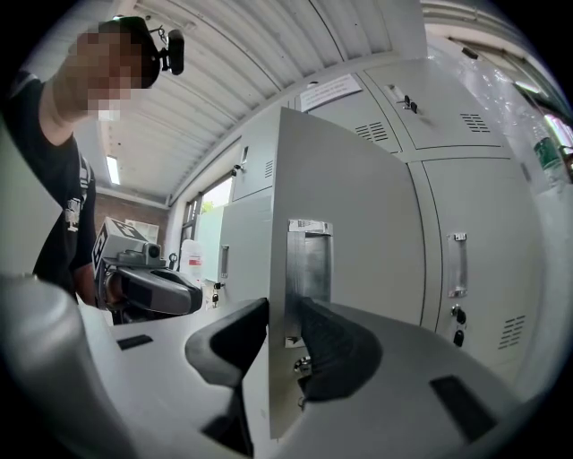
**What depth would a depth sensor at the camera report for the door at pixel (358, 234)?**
Approx. 12.5 cm.

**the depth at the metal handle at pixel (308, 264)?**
Approx. 10.8 cm.

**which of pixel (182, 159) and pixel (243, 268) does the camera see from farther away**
Pixel (182, 159).

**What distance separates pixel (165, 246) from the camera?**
Approx. 322.2 cm.

